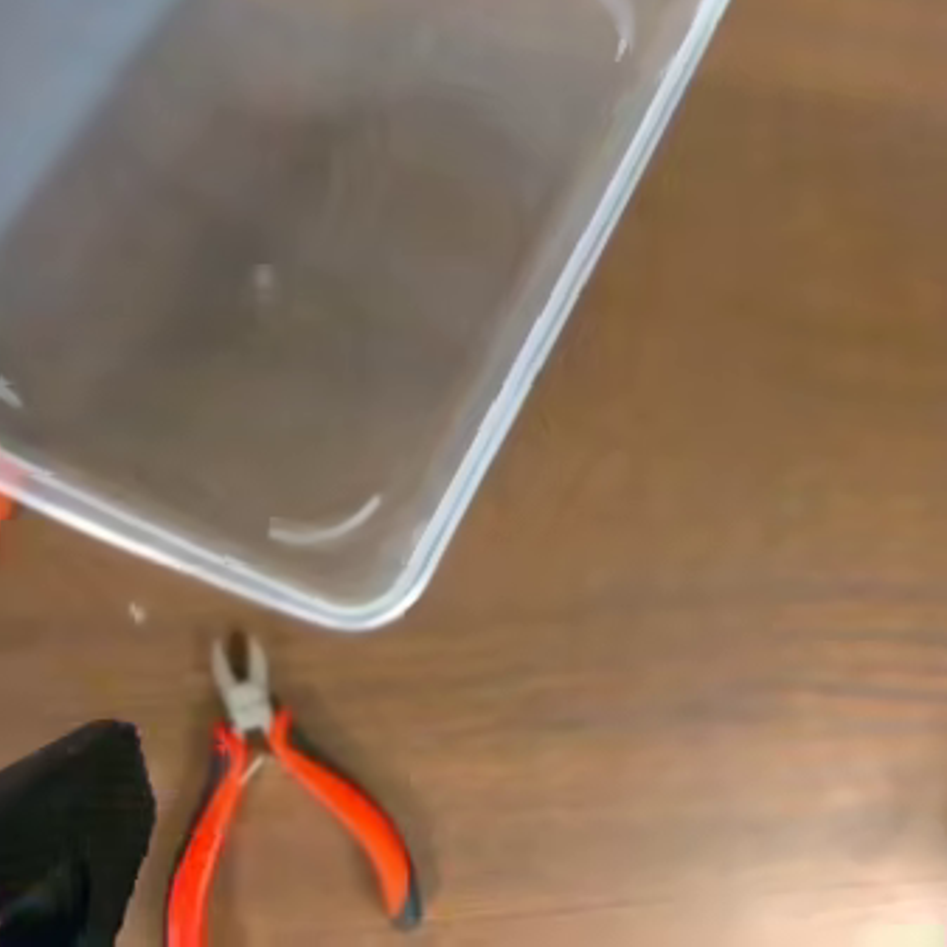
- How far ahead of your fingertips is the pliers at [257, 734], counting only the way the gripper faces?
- Estimated 6.0 in.
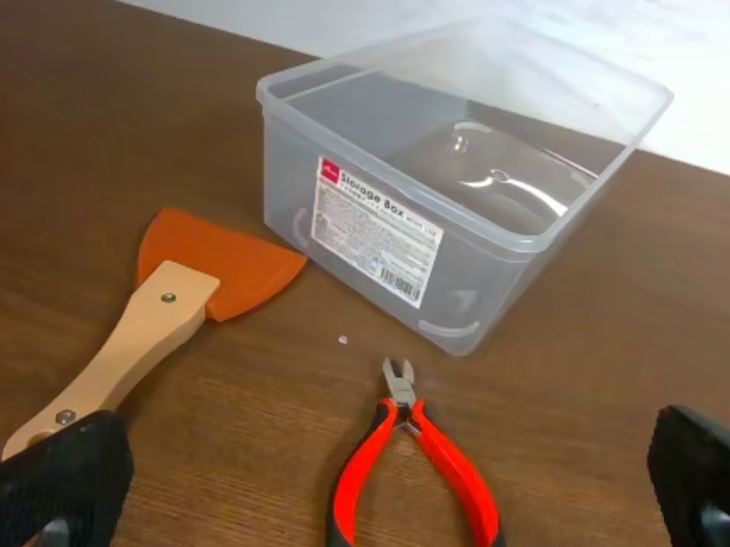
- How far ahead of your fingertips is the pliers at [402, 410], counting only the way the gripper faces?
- Estimated 5.5 in.
